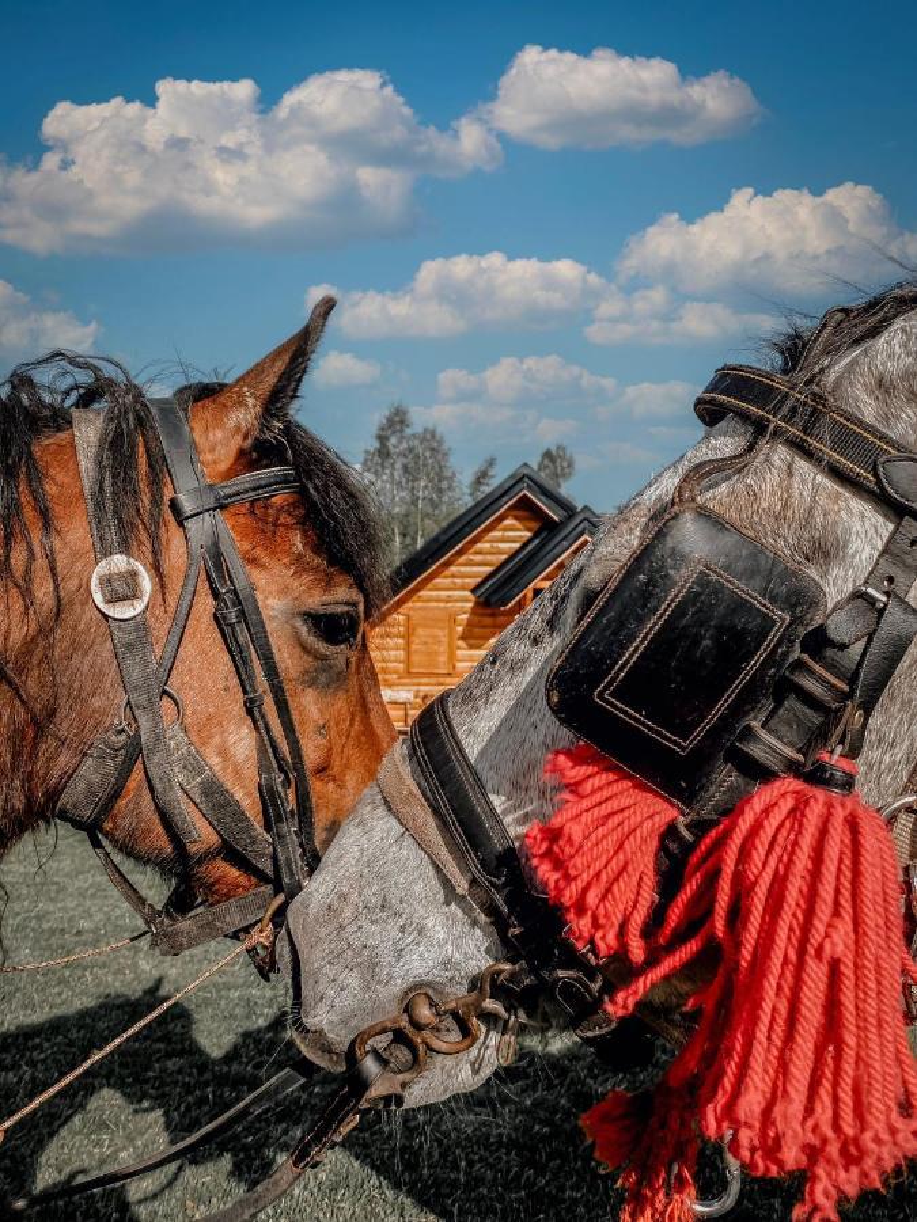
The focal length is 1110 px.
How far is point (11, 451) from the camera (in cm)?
90.7
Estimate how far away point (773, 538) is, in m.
0.587
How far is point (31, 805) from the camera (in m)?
0.945
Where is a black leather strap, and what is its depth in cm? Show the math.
Position in the image: (245, 632)
Opposite edges: (171, 399), (306, 876)
Span in the image = √((306 − 171)² + (876 − 399)²) = 496 px
True span ≈ 42.1 cm
Distance from the camera = focal length × true span ÷ span in the image = 1110 × 42.1 ÷ 496 = 94.2 cm
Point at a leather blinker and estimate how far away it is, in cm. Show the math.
Position in the image: (684, 652)
Opposite edges: (610, 755), (757, 543)
Span in the image = √((757 − 610)² + (755 − 543)²) = 258 px
True span ≈ 13.4 cm
Distance from the camera = focal length × true span ÷ span in the image = 1110 × 13.4 ÷ 258 = 57.7 cm
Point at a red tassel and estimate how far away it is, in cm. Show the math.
Position in the image: (602, 850)
Opposite edges: (586, 744), (613, 953)
Span in the image = √((613 − 586)² + (953 − 744)²) = 211 px
True span ≈ 11.5 cm
Distance from the camera = focal length × true span ÷ span in the image = 1110 × 11.5 ÷ 211 = 60.5 cm
